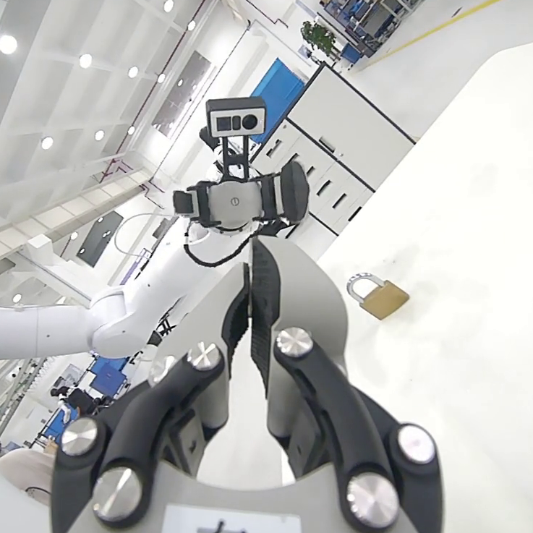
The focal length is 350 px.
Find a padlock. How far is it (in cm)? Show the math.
Location: (379, 295)
Opposite edges: (364, 309), (385, 280)
Size in the image = sqrt((385 - 364)^2 + (309 - 280)^2) = 36 px
Physical size: about 4.1 cm
Depth = focal length * physical size / size in the image = 350 * 4.1 / 36 = 39.9 cm
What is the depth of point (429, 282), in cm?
36.3
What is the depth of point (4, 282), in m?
5.434
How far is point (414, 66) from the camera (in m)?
3.855
